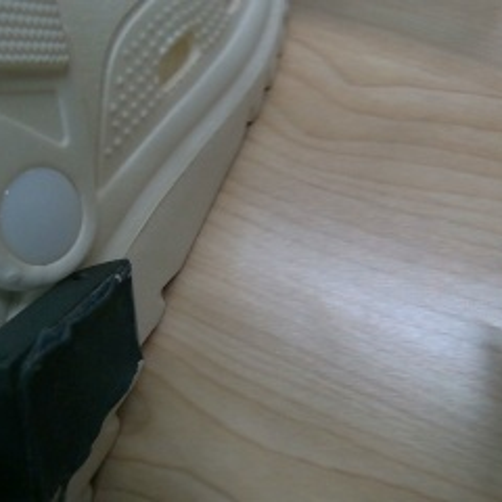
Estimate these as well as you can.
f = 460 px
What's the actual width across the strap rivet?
1.3 centimeters

